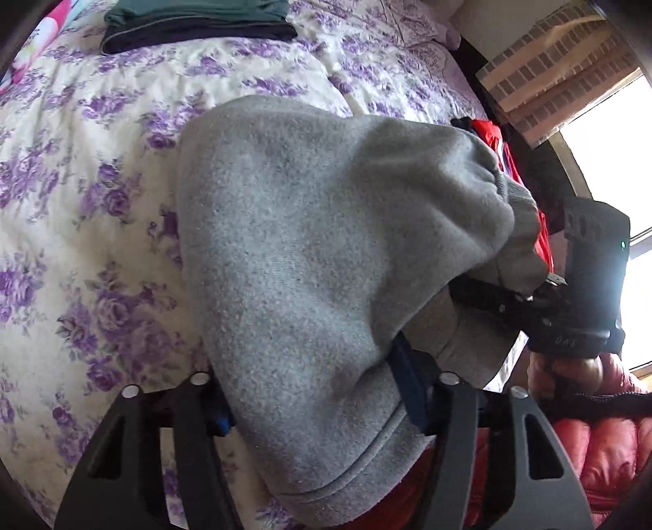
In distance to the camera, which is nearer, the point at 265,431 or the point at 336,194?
the point at 265,431

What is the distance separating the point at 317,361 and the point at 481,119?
75.2 cm

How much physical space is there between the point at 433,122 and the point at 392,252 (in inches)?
14.09

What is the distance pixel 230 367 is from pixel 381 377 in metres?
0.065

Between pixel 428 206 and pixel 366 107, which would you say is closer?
pixel 428 206

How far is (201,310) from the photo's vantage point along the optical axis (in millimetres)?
82

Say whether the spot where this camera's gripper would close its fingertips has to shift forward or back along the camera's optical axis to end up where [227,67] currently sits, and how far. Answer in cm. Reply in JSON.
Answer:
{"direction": "forward", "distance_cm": 4.4}

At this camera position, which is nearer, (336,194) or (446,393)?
(446,393)

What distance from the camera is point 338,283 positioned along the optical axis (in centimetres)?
10.2

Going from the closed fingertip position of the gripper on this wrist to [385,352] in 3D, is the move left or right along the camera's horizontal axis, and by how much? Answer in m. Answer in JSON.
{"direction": "right", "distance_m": 0.028}

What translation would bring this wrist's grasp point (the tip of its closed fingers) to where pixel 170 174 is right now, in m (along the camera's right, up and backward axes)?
(-0.099, 0.095, -0.001)

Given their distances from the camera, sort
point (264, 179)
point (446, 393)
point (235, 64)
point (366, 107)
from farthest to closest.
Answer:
point (366, 107) → point (235, 64) → point (264, 179) → point (446, 393)

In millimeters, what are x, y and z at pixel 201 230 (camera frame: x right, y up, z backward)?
(-46, 14, -86)

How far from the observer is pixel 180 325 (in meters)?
0.114

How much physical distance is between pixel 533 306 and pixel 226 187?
17.4cm

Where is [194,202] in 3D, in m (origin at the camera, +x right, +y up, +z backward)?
(-0.052, 0.026, -0.088)

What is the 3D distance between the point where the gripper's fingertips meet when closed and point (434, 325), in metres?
0.070

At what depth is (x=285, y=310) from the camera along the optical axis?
0.086 m

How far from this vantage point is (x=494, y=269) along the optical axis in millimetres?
144

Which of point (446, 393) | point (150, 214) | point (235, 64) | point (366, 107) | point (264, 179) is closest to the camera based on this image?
point (446, 393)

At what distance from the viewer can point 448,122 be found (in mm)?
371

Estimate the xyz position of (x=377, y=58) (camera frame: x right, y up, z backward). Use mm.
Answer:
(102, 397, -341)

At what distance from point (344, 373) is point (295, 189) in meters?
0.079

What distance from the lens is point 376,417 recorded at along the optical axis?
9.4 centimetres

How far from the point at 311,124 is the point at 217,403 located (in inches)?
4.97

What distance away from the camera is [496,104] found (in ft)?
1.641

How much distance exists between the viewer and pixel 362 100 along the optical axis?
255mm
